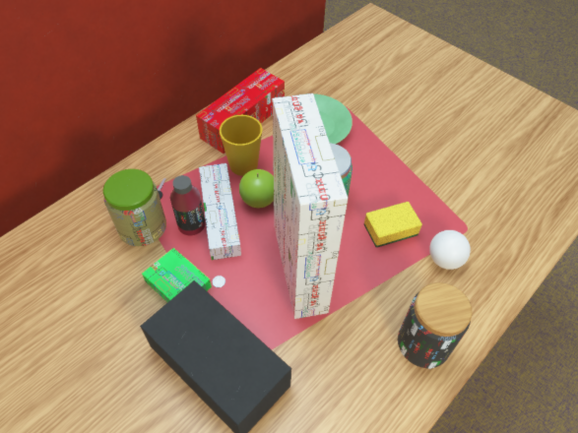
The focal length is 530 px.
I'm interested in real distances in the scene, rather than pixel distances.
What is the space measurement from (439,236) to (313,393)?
0.331 metres

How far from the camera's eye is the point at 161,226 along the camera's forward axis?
930 millimetres

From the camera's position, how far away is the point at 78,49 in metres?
1.024

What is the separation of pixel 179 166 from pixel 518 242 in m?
0.656

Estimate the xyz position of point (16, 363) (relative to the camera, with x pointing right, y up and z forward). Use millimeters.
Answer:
(-415, -224, 809)

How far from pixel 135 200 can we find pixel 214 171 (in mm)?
188

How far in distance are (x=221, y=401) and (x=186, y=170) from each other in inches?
19.24

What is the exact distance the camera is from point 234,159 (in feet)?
3.251

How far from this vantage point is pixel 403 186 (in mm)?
1024

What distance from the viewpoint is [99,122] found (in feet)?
3.841

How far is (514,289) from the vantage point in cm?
89.5

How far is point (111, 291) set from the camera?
34.74 inches

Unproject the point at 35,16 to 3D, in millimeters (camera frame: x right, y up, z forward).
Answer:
(-444, 351, 924)

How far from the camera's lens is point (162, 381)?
0.796 meters

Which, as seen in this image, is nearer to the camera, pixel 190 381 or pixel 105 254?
pixel 190 381

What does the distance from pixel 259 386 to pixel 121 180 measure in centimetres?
40.3

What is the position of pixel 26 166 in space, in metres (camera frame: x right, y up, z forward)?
(-0.544, 0.103, 1.096)

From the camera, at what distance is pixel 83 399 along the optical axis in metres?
0.779

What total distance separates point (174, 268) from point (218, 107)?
352mm
